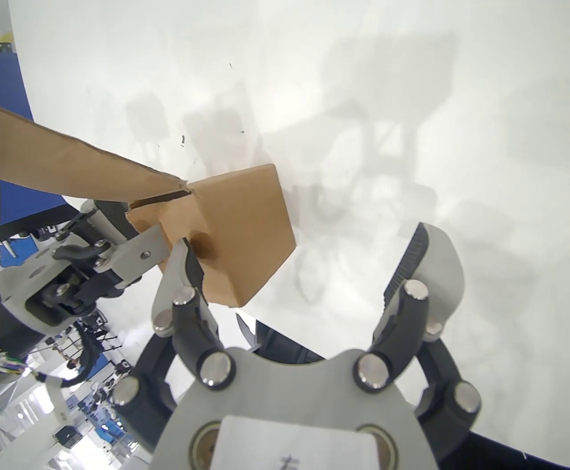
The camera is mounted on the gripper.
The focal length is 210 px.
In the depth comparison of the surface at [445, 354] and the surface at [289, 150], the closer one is the surface at [445, 354].
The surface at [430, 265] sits 7.9 cm from the camera.
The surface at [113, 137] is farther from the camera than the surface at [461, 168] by 14.1 cm.
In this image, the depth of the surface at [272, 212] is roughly 16.4 cm.
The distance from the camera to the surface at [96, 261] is 11.7 cm.
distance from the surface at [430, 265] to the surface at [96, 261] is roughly 17.2 cm
